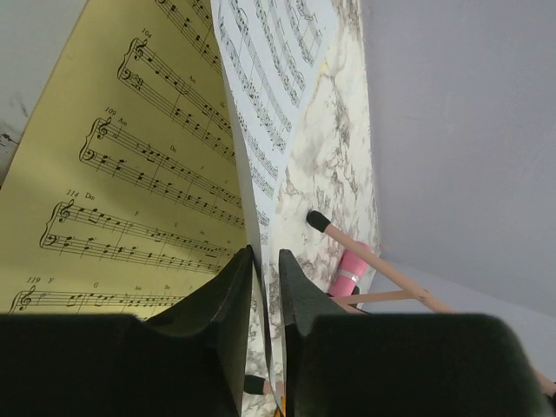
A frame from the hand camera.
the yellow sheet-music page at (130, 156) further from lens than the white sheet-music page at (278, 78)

no

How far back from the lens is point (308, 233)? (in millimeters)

approx. 436 mm

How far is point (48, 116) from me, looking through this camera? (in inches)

approx. 5 in

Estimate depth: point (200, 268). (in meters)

approx. 0.25 m

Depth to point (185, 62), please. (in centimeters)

approx. 19 cm

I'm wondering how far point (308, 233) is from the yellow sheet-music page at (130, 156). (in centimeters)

approx. 29 cm

